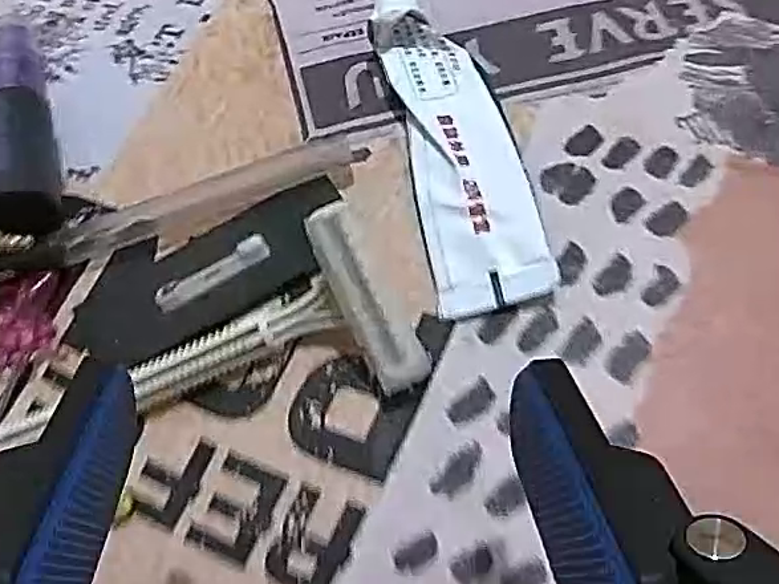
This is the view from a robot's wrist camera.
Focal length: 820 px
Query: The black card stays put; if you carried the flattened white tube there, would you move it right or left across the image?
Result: Left
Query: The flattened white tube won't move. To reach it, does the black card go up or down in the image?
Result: Up
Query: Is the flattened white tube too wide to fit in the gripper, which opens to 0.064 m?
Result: No
